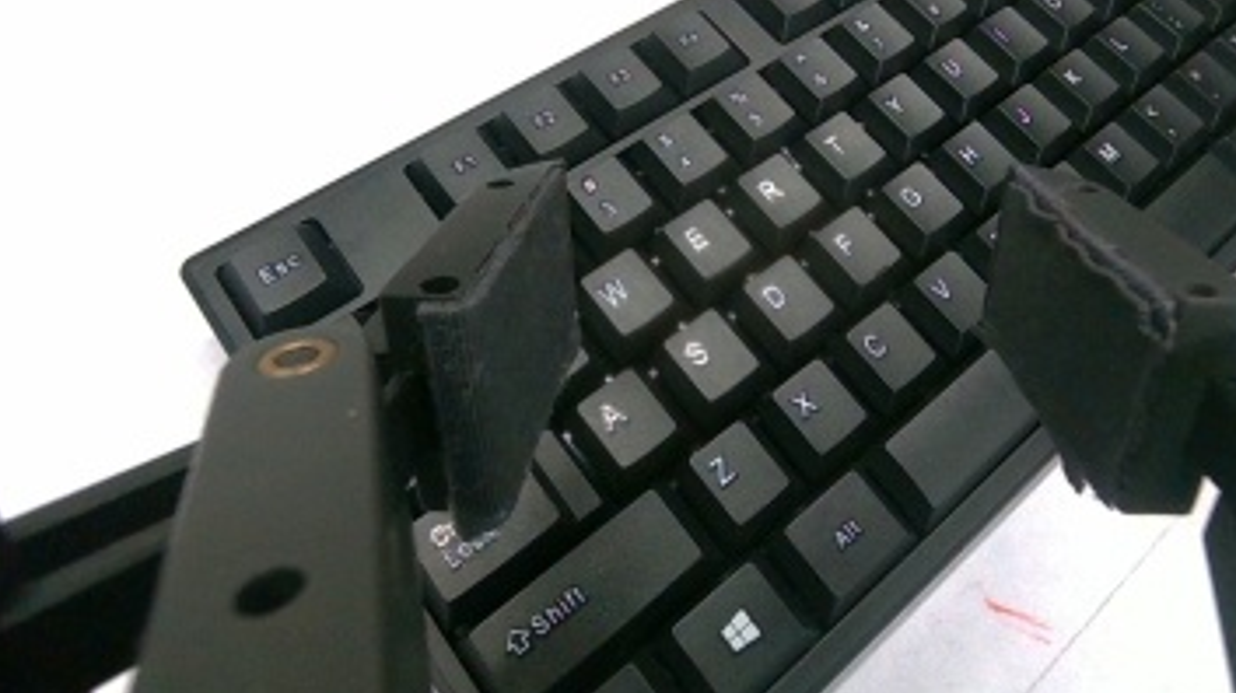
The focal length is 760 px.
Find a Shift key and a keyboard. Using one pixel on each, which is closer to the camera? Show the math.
Shift key: at (579, 610), depth: about 11.8 cm
Keyboard: at (1160, 33), depth: about 19.0 cm
Depths: 11.8 < 19.0
Closer to the camera: Shift key
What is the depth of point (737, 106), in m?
0.162
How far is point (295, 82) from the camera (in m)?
0.176
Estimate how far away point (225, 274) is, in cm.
13.5
